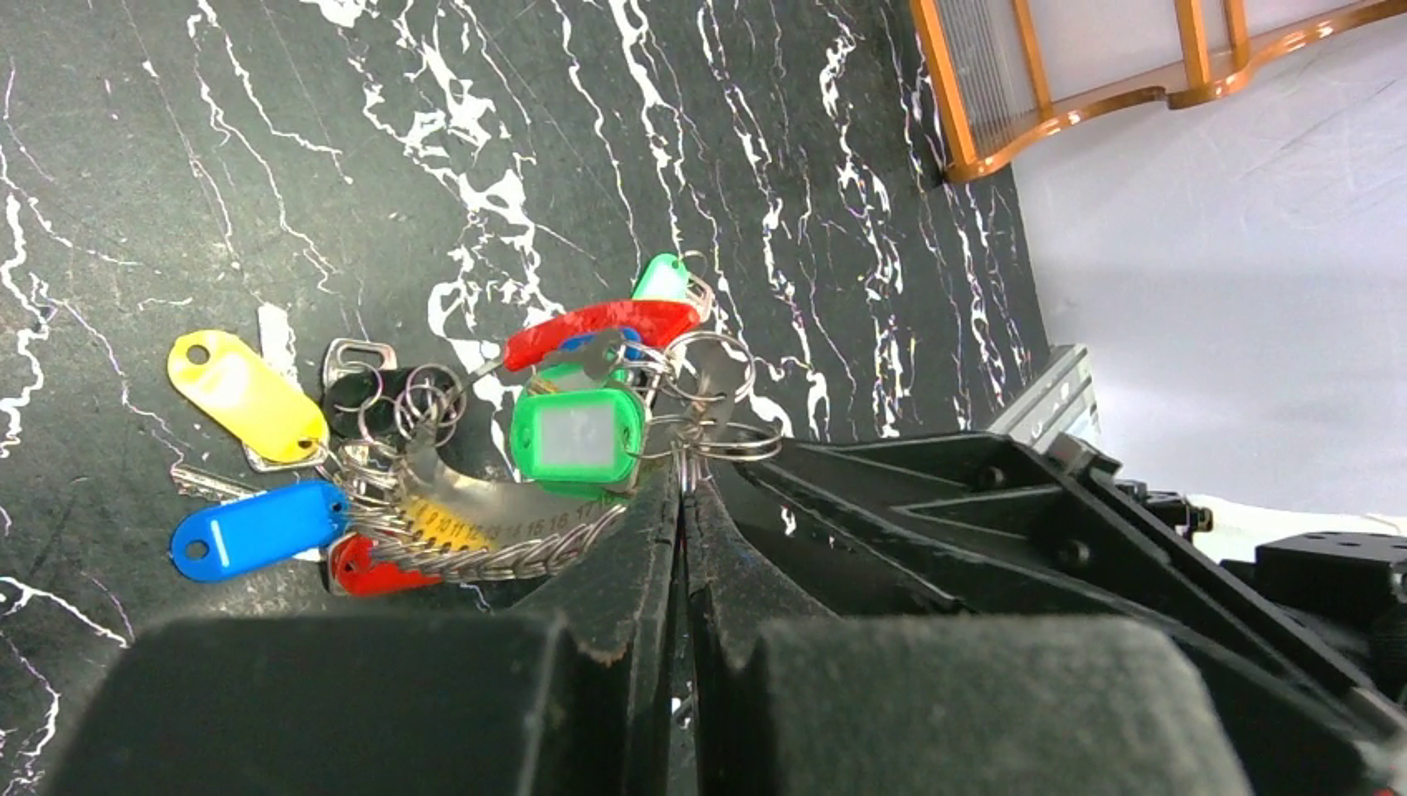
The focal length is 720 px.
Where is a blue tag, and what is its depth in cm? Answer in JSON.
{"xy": [236, 538], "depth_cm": 21.0}
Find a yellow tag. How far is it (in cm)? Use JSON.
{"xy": [226, 380], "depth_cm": 21.3}
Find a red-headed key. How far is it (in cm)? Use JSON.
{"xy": [369, 579], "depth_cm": 23.4}
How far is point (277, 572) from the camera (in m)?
0.225
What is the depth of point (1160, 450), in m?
0.681
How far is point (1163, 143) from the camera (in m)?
0.576
